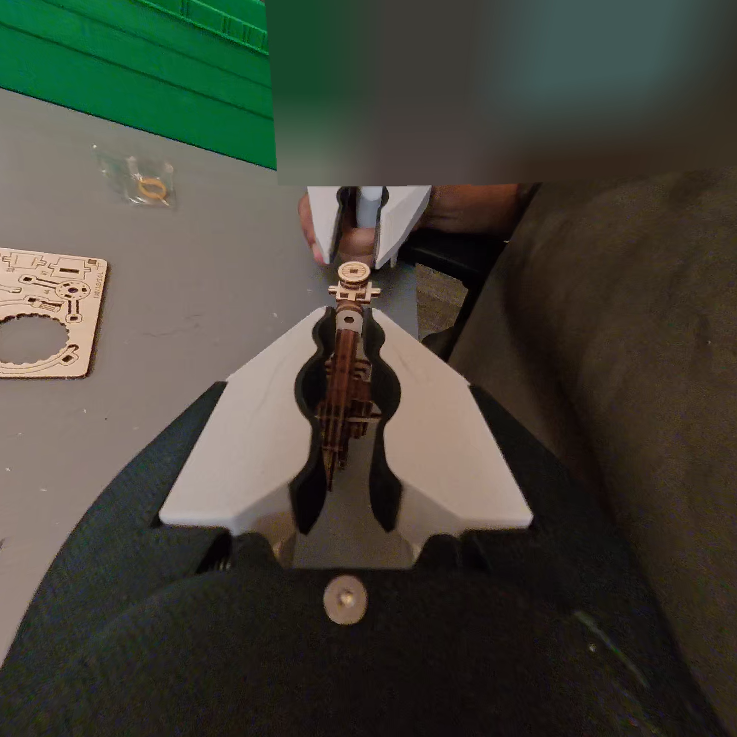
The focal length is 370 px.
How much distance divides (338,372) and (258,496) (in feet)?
0.26

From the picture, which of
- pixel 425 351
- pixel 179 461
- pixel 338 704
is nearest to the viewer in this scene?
pixel 338 704

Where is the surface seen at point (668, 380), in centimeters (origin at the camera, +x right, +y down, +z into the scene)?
(12.7, 0.4, 16.5)

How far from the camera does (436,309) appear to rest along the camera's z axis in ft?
5.29

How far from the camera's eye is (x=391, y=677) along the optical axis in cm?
4.6

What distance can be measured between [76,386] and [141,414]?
3.4 centimetres

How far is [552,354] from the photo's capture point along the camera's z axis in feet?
0.75

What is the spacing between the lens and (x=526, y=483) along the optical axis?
0.240 feet

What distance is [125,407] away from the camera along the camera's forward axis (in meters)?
0.18

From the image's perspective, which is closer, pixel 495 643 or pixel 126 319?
pixel 495 643

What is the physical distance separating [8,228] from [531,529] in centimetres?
30.8

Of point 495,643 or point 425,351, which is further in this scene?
point 425,351

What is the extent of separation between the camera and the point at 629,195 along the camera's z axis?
8.34 inches

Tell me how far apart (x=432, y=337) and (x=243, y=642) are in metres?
0.34

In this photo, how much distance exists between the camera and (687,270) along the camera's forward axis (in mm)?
173

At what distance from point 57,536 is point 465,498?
16.2cm

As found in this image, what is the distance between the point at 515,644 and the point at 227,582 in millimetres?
38

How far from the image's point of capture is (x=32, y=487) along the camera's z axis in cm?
14.9

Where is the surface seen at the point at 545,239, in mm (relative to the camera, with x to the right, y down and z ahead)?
(122, -91, 259)

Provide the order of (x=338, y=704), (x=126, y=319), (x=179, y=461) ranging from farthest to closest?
(x=126, y=319)
(x=179, y=461)
(x=338, y=704)

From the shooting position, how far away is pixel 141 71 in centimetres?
29.1

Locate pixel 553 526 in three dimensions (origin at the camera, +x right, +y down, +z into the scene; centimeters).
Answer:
(3.1, 2.6, 6.7)

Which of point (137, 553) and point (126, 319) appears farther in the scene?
point (126, 319)
